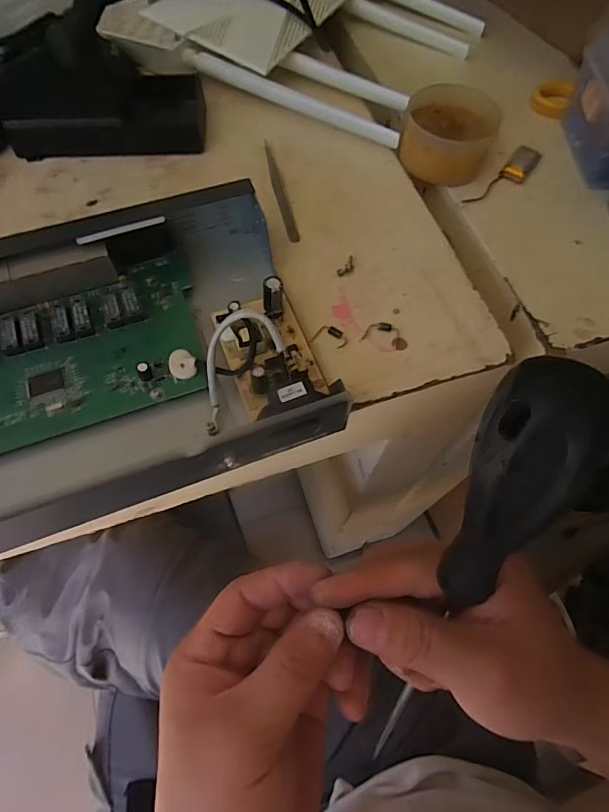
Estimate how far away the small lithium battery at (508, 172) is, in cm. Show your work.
Edge pixels: (469, 203), (529, 147)
Physical size parallel to the image plane ≈ 6.8 cm
Size in pixels = √((529 − 469)² + (203 − 147)²) = 82 px
Focal length ≈ 470 px
Distance = focal length × physical size / size in pixels = 470 × 6.8 / 82 = 39.0 cm
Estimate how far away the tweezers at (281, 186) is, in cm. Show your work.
Edge pixels: (264, 142), (296, 243)
Physical size parallel to the image plane ≈ 8.3 cm
Size in pixels = √((296 − 264)² + (243 − 142)²) = 106 px
Distance = focal length × physical size / size in pixels = 470 × 8.3 / 106 = 36.8 cm
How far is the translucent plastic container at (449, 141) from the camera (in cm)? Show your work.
Edge pixels: (399, 135), (497, 135)
Physical size parallel to the image plane ≈ 8.0 cm
Size in pixels = 497 − 399 = 98 px
Distance = focal length × physical size / size in pixels = 470 × 8.0 / 98 = 38.4 cm
